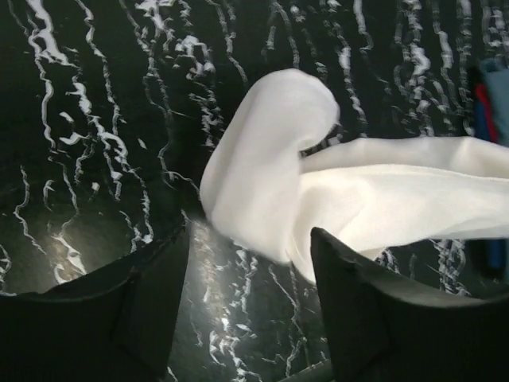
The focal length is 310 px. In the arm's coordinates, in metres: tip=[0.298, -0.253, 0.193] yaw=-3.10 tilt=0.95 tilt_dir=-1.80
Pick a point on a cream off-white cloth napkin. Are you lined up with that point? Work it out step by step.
Cream off-white cloth napkin: at (380, 194)
Going straight down, the gripper lands at: (192, 218)
Error right in the image ≈ 0.127 m
Error up in the image ≈ 0.024 m
Image right, in the arm's axes = (cos(yaw), sin(yaw)) = (cos(-3.10), sin(-3.10)) = (-0.999, -0.042)
Image up, in the arm's axes = (-sin(yaw), cos(yaw)) = (0.042, -0.999)
Move = error right · image right + error up · image up = 0.127 · (-0.999, -0.042) + 0.024 · (0.042, -0.999) = (-0.126, -0.029) m
Target = tip + move = (0.298, -0.253) + (-0.126, -0.029) = (0.172, -0.282) m
Distance to move = √((-0.126)² + (-0.029)²) = 0.129 m
Lined up (within 0.02 m)? 0.129 ≥ 0.02, so no
